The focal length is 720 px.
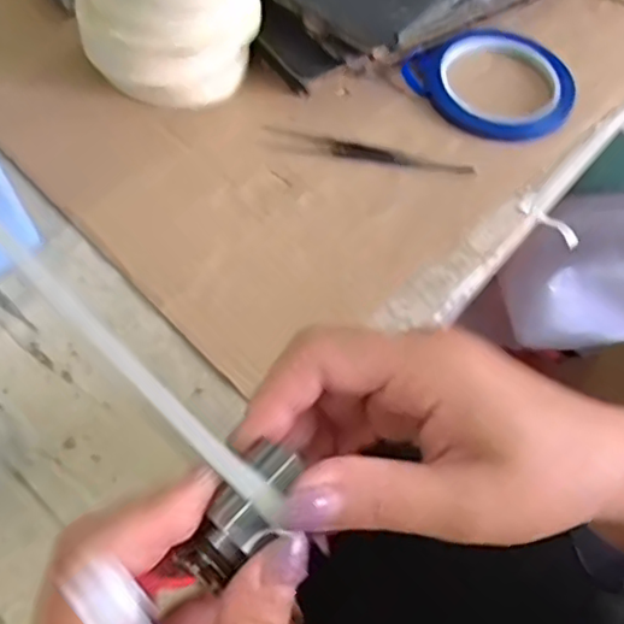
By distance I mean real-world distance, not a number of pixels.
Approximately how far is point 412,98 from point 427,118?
20 mm

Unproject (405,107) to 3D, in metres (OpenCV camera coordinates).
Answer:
(0.062, -0.136, 0.475)

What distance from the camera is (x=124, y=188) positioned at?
16.74 inches

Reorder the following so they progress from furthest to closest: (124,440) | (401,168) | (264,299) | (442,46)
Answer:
(442,46), (401,168), (264,299), (124,440)

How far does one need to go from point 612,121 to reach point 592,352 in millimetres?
578

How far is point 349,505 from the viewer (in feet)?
0.674

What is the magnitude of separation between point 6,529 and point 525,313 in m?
0.801

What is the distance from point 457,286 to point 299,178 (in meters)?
0.117

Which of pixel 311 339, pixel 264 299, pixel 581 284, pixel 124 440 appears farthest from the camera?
pixel 581 284

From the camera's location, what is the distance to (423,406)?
0.220 m

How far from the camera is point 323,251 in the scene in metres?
0.415

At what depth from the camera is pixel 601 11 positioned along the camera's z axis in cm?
54.0

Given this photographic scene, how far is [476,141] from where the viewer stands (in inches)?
18.03

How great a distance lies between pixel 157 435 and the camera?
35.5 centimetres

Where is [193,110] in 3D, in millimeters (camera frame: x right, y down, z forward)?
(-75, -128, 459)

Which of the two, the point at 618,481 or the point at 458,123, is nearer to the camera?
the point at 618,481

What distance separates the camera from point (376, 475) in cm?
21.0

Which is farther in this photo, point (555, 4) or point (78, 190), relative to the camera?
point (555, 4)

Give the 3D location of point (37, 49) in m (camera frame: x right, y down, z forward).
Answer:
(-0.178, -0.170, 0.470)

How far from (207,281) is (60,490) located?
129mm

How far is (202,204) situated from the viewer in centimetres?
42.7

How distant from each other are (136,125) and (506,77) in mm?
252

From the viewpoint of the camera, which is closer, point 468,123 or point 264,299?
point 264,299
